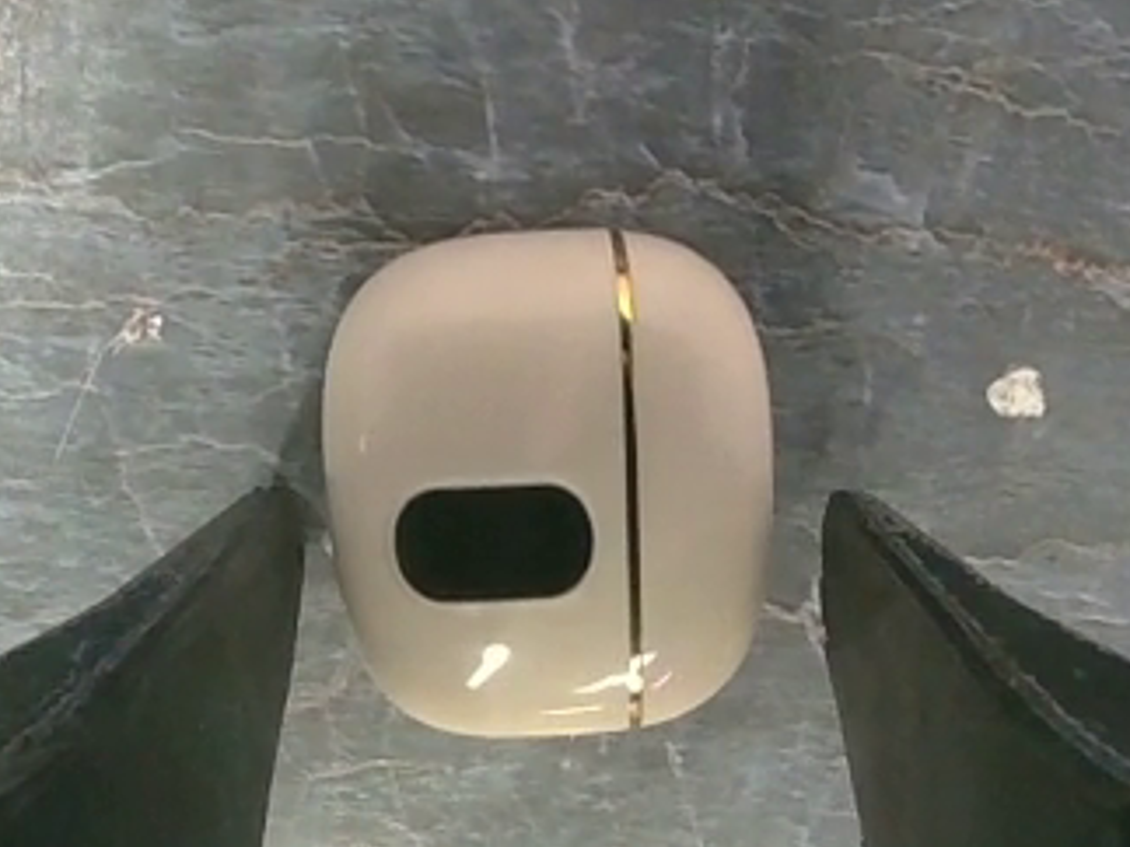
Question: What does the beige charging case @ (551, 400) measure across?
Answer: Approximately 4.3 centimeters.

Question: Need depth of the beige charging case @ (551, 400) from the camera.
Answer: That's 12.9 centimeters.

